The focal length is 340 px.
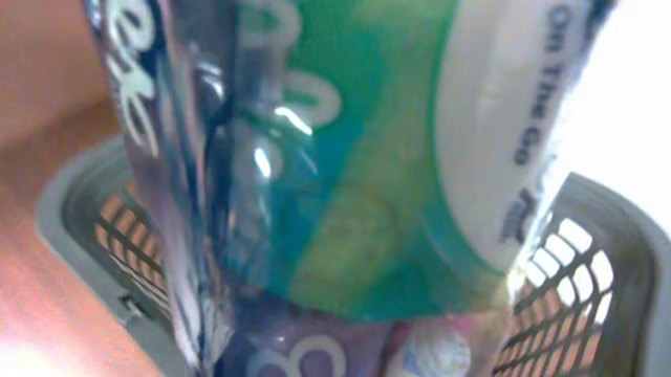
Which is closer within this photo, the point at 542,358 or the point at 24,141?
the point at 542,358

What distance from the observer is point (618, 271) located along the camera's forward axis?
0.249m

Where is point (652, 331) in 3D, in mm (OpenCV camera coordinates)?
(189, 85, 199)

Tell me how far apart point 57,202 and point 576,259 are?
0.436 m

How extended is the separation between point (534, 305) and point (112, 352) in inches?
20.64

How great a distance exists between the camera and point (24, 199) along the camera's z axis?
0.636 m

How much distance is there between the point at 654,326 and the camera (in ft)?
0.660

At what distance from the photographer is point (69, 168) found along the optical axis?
29.4 cm

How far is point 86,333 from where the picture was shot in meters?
0.474

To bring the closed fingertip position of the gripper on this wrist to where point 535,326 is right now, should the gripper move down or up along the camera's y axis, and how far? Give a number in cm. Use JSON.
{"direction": "down", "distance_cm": 9.8}

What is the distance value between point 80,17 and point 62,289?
614 millimetres

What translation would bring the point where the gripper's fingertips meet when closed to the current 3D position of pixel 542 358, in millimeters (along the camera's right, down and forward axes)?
(179, 111, 192)

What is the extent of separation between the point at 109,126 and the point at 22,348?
1.592ft

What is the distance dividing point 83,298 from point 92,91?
0.580 metres

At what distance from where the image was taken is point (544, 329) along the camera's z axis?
307mm

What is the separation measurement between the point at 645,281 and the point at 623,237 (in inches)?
1.52

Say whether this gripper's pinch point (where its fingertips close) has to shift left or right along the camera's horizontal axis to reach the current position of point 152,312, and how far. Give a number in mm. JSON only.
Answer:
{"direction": "left", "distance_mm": 115}

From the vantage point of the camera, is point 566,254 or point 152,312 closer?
point 152,312

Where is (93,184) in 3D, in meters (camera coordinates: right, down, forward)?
(-0.210, -0.003, 0.298)

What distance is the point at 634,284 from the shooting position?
0.759 ft

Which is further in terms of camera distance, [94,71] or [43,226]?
[94,71]

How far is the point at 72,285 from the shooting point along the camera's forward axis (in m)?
0.521

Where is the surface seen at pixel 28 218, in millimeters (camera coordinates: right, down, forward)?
(-546, 55, 606)

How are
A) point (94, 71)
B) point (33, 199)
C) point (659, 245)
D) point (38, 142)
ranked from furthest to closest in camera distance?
point (94, 71) > point (38, 142) > point (33, 199) > point (659, 245)

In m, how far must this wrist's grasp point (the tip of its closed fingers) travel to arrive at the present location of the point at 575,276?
0.295

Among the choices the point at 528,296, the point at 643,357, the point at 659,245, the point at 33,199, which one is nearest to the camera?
the point at 643,357

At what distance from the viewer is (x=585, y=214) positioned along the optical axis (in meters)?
0.274
